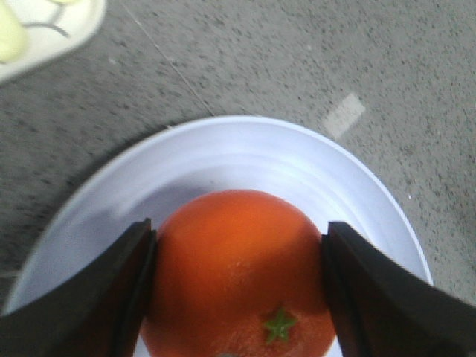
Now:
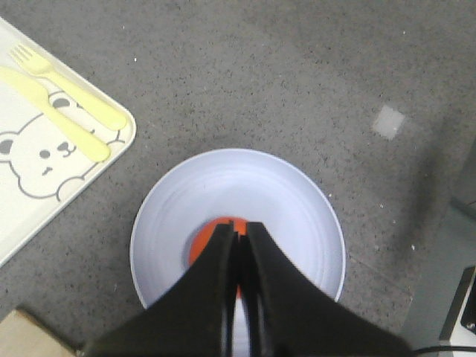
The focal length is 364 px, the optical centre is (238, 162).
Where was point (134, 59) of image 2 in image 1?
out of view
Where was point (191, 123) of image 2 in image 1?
[212, 44]
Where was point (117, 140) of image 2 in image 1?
[50, 22]
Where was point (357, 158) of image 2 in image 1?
[449, 193]
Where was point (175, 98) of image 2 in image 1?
out of view
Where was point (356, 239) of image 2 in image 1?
hidden
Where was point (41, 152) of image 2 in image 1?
out of view
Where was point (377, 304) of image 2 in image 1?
out of view
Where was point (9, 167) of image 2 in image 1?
out of view
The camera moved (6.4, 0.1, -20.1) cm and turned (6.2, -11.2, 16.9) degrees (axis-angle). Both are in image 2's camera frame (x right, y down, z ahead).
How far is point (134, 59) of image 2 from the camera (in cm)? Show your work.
In image 1: out of view, so can't triangulate
Estimated depth ~ 44.1 cm
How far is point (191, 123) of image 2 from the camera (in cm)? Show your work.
In image 1: (212, 44)
Lens distortion: small
With the camera's turn undone = (212, 44) rotated by (-6.2, 11.2, -16.9) degrees = (256, 88)
Shift in x = 256 - 191 = 65 px
Pixels from centre = 256 - 238 = 18 px
Depth = (focal length * move right - pixels from centre * move ahead) / shift = (364 * 6.4 - 18 * (-20.1)) / 65 = (2329.6 - (-361.8)) / 65 = 2691.4 / 65 = 41.4 cm
